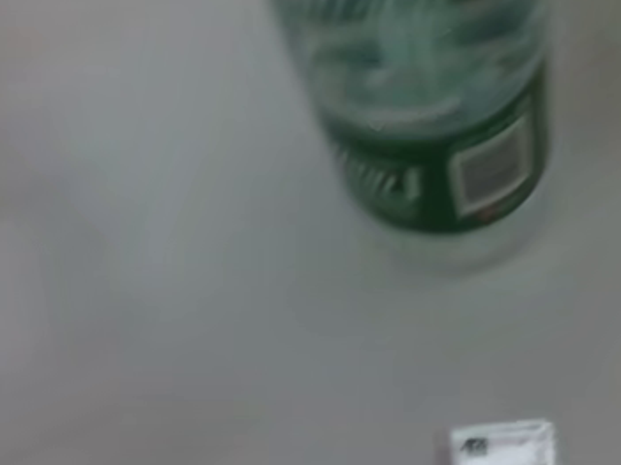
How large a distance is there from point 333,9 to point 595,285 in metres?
0.13

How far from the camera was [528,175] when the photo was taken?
0.873ft

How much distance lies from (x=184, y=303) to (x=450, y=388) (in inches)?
3.20

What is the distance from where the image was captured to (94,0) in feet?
1.22

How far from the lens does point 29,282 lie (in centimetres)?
32.5

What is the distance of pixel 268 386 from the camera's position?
0.29 m

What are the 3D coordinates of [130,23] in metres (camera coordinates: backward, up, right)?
(-0.364, 0.070, -0.060)

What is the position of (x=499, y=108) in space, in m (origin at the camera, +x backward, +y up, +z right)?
(-0.231, 0.027, 0.041)

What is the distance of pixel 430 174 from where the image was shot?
0.25m

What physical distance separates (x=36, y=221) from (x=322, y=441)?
117mm

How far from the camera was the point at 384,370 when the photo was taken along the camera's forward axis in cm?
29.0

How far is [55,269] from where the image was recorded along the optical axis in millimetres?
325

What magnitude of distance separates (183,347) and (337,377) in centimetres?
4.6

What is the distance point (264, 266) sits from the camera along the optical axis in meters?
0.31

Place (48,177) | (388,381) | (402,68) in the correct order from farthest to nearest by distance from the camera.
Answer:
(48,177) → (388,381) → (402,68)

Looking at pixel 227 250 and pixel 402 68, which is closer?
pixel 402 68

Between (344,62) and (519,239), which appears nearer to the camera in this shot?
(344,62)

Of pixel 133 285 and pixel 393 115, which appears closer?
pixel 393 115

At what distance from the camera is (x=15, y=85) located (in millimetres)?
361

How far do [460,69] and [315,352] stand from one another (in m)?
0.11

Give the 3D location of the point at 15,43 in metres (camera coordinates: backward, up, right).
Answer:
(-0.369, 0.064, -0.100)

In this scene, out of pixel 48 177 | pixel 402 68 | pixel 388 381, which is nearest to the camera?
pixel 402 68
